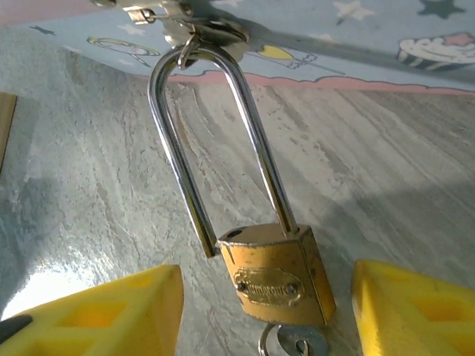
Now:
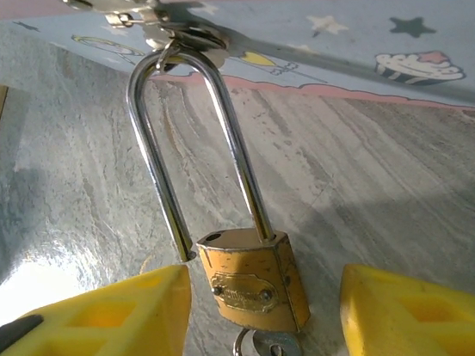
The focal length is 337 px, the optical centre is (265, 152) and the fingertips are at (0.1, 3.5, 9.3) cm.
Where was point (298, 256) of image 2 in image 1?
[321, 249]
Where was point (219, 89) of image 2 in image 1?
[240, 84]
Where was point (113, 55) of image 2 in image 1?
[126, 56]
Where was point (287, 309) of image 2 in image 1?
[314, 301]
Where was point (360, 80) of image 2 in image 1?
[378, 69]
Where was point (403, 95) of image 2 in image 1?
[421, 83]
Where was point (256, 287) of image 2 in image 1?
[282, 281]
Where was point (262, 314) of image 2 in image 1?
[289, 308]
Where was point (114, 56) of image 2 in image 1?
[127, 57]
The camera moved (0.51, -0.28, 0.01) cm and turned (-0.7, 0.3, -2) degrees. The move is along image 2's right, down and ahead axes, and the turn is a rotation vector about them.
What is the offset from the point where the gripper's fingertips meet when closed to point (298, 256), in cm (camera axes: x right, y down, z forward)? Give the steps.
Same point in image 1: (321, 249)
Lens distortion: small
With the camera's turn undone = (321, 249) rotated by (0.7, -0.3, 2) degrees = (316, 246)
Disparity in x = 316 − 298 = 18 px
Pixels from centre = 316 − 265 = 51 px
Depth = (focal length × move right − pixels from centre × move ahead) / disparity = (337 × 0.51 − 51 × 0.01) / 18 = (171.87 − 0.51) / 18 = 171.36 / 18 = 9.5 cm
Right of the camera = (x − centre x) × depth / focal length = (298 − 265) × 9.5 / 337 = 0.9 cm
Down from the camera = (y − centre y) × depth / focal length = (256 − 152) × 9.5 / 337 = 2.9 cm
From the fingertips = (right, down, depth) − fingertips = (0.9, 2.9, 9.5) − (0.1, 3.5, 9.3) = (0.8, -0.6, 0.2) cm
Between the fingers? yes
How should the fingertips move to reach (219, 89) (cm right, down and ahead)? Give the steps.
Same point in image 1: (240, 84)
Lens distortion: small
With the camera's turn undone = (240, 84) rotated by (0.7, -0.3, 2) degrees = (241, 79)
Disparity in x = 241 − 219 = 22 px
Pixels from centre = 241 − 265 = -24 px
Depth = (focal length × move right − pixels from centre × move ahead) / disparity = (337 × 0.51 − (-24) × 0.01) / 22 = (171.87 − (-0.24)) / 22 = 172.11 / 22 = 7.8 cm
Right of the camera = (x − centre x) × depth / focal length = (219 − 265) × 7.8 / 337 = -1.1 cm
Down from the camera = (y − centre y) × depth / focal length = (89 − 152) × 7.8 / 337 = -1.5 cm
From the fingertips = (right, down, depth) − fingertips = (-1.1, -1.5, 7.8) − (0.1, 3.5, 9.3) = (-1.2, -5.0, -1.5) cm
Between the fingers? no
